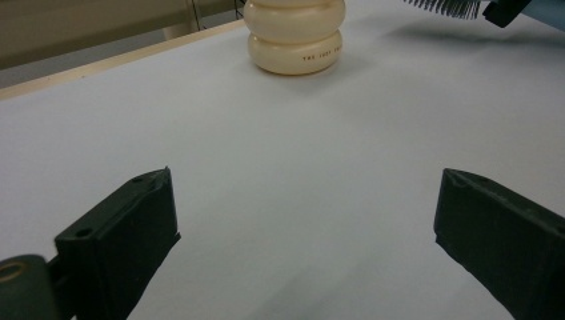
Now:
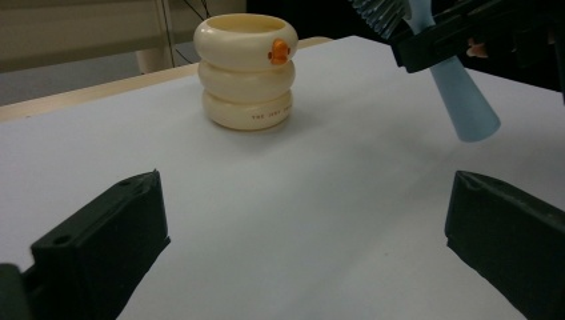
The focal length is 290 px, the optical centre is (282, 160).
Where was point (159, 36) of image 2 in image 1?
[185, 10]
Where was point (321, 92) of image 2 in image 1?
[368, 36]
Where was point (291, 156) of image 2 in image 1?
[345, 97]
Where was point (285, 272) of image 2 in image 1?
[358, 202]
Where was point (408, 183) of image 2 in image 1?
[478, 116]
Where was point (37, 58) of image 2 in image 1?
[75, 41]
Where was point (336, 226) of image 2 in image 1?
[404, 158]
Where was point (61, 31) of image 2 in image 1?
[94, 13]
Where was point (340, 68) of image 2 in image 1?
[384, 13]
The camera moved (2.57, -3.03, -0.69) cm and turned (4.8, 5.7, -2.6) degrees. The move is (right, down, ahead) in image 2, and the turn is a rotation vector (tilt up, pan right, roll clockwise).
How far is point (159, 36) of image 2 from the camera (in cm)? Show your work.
In image 1: (185, 10)
Lens distortion: small
With the camera's turn undone = (185, 10) rotated by (-4.8, -5.7, 2.6) degrees = (163, 30)
Parallax in y = 30 − 36 = -6 px, too small to triangulate
Depth ≈ 158.5 cm
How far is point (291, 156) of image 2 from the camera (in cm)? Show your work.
In image 1: (345, 97)
Lens distortion: small
With the camera's turn undone = (345, 97) rotated by (-4.8, -5.7, 2.6) degrees = (317, 125)
Parallax in y = 125 − 156 = -31 px
Pixels from centre = 125 − 160 = -35 px
Depth = (focal length × move down − pixels from centre × move ahead) / parallax = (290 × (-3.03) − (-35) × (-0.69)) / (-31) = (-878.7 − 24.15) / (-31) = -902.85 / (-31) = 29.1 cm
